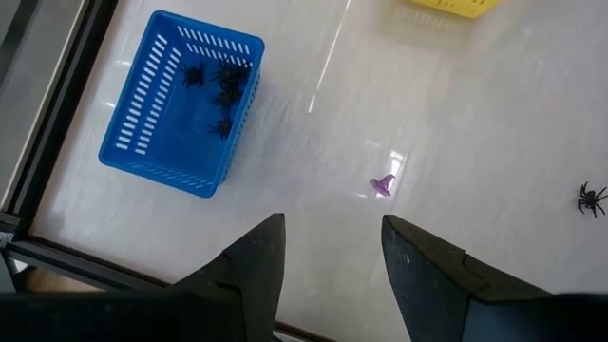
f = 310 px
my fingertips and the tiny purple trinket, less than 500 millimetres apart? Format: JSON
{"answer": true}
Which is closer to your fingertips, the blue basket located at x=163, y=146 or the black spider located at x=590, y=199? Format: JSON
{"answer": "blue basket"}
